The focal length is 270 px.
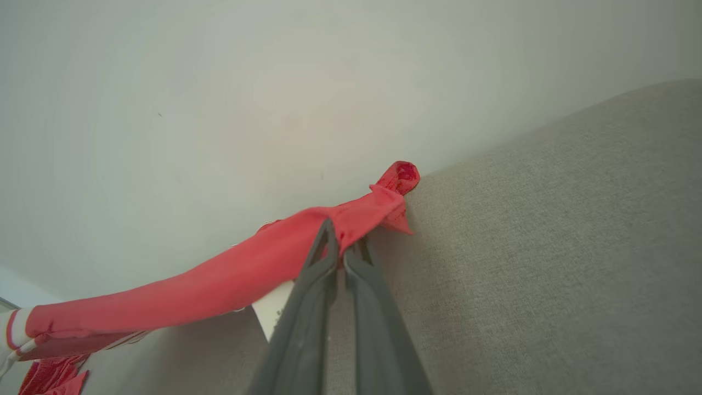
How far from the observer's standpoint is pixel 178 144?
504 mm

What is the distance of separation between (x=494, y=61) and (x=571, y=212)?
0.276m

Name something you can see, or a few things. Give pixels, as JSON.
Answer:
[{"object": "red cloth", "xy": [220, 286]}]

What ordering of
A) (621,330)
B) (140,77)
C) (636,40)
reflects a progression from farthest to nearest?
(140,77) → (636,40) → (621,330)

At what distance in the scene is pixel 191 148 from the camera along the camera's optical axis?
50.6 centimetres

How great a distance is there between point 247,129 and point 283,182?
114 millimetres

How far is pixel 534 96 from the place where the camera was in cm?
39.5

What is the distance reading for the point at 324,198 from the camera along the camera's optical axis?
1.765 feet

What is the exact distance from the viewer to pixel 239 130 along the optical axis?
18.72 inches

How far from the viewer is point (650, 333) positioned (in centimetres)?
13.5

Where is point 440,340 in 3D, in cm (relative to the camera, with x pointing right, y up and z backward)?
(6.3, -8.8, -19.2)

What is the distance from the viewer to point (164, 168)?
53.7 cm

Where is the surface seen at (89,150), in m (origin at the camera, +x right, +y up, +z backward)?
(-0.546, 0.141, -0.532)

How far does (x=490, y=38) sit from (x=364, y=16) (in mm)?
175

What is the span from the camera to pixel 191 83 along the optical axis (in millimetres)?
438

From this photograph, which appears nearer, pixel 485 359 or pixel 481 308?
pixel 485 359

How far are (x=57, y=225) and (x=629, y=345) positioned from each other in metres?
1.077

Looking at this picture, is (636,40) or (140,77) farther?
(140,77)
